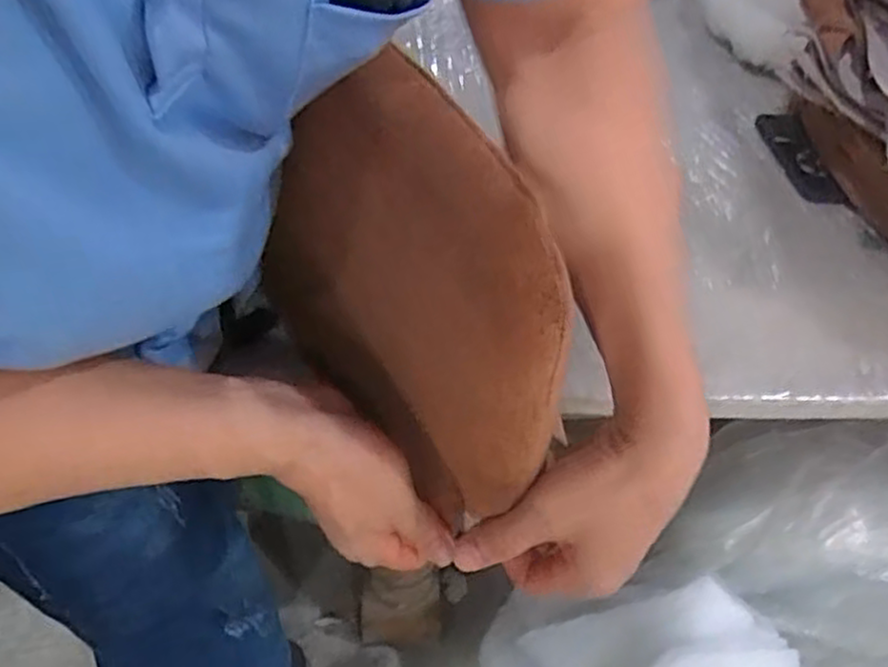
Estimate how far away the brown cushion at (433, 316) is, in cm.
43.9
